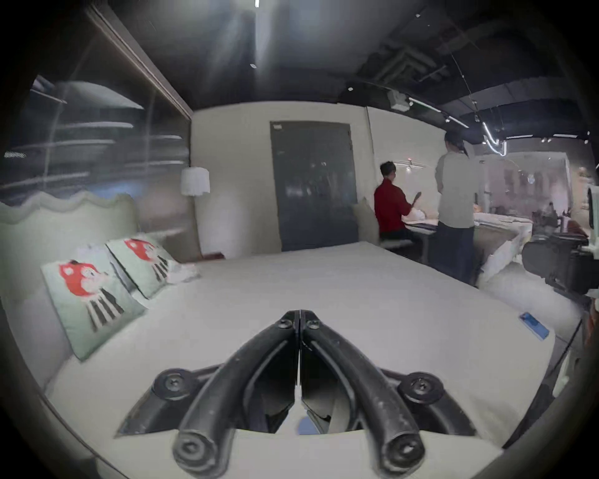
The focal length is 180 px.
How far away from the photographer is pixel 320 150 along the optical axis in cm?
273.2

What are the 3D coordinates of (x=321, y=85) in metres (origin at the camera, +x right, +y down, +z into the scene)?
(0.333, -2.402, 2.065)

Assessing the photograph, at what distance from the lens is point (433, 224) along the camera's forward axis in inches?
83.96

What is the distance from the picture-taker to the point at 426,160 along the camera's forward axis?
121.33 inches

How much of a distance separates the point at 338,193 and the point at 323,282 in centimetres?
242.0

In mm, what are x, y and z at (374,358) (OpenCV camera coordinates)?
(174, 277, 331)

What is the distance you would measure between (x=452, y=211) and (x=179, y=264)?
2006 millimetres

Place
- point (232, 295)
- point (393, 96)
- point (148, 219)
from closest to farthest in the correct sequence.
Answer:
1. point (232, 295)
2. point (148, 219)
3. point (393, 96)

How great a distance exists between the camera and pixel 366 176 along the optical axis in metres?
2.95

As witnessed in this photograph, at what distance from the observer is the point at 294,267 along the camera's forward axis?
3.282 ft

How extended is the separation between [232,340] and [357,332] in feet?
1.16

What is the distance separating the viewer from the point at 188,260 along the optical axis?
158.7 cm

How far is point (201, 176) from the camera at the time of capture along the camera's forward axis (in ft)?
6.00

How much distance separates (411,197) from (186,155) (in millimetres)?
4244

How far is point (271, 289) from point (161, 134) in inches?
89.24

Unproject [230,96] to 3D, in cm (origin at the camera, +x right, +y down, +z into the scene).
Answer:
(-114.4, -236.7, 216.1)

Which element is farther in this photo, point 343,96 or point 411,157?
point 411,157

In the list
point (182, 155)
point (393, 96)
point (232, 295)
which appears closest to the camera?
point (232, 295)

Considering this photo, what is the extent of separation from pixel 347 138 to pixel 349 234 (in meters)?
1.74

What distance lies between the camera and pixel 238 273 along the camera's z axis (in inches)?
38.24

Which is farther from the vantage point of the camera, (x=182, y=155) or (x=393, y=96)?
(x=393, y=96)

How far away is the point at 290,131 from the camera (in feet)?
8.48

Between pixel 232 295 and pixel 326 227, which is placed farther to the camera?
pixel 326 227
